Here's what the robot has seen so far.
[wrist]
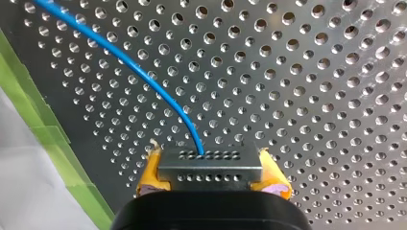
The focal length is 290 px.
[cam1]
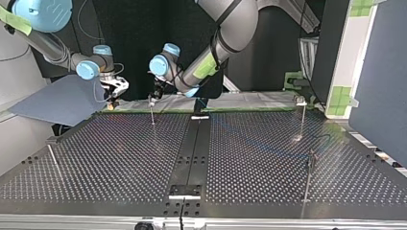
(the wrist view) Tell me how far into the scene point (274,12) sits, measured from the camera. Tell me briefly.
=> 207 millimetres.
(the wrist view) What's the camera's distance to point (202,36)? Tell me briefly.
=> Somewhere near 228 millimetres.
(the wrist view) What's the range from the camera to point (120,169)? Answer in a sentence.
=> It's roughly 340 millimetres from the lens.
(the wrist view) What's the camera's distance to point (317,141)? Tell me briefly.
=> Roughly 265 millimetres from the viewpoint.
